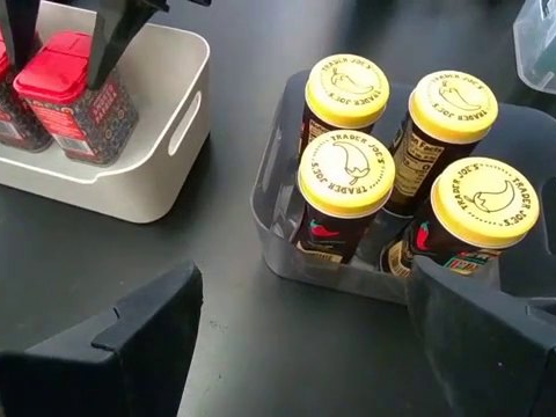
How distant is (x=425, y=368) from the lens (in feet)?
0.832

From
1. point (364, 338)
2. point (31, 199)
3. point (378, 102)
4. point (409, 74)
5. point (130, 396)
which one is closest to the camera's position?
point (130, 396)

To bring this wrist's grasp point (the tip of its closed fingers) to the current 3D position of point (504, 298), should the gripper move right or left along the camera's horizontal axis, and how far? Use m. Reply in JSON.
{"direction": "right", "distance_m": 0.039}

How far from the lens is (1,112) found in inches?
10.94

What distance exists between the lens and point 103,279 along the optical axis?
272 mm

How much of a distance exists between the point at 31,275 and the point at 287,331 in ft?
0.636

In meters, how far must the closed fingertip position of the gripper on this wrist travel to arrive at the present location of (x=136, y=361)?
0.057

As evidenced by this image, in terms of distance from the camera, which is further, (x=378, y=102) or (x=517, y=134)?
(x=517, y=134)

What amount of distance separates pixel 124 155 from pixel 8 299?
5.58 inches

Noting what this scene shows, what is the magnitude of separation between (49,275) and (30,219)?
54 mm

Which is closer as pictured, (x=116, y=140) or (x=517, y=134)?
(x=517, y=134)

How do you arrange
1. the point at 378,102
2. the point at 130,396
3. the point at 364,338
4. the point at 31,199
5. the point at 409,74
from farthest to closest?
the point at 409,74, the point at 31,199, the point at 364,338, the point at 378,102, the point at 130,396

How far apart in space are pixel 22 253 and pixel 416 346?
0.299 meters

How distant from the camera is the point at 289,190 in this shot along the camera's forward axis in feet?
1.044

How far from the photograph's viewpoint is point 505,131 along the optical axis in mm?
276

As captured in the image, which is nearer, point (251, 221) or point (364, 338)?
point (364, 338)

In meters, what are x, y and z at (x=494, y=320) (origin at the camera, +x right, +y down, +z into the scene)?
(0.040, 0.021, 0.070)

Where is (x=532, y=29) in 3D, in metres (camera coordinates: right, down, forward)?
(0.266, -0.188, 0.398)

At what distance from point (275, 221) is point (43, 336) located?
18.3cm

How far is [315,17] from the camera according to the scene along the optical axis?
441 millimetres

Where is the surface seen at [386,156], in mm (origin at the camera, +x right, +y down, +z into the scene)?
(56, -27, 195)

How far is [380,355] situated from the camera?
25.7 cm

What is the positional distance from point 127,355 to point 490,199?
18.4 centimetres

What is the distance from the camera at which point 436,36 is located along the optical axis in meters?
0.434

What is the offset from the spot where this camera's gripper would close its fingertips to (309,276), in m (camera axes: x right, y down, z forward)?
(0.015, 0.028, 0.156)

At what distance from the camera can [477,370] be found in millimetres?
75

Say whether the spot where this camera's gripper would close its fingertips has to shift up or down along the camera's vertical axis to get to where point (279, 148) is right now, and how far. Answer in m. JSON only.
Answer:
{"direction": "up", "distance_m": 0.062}
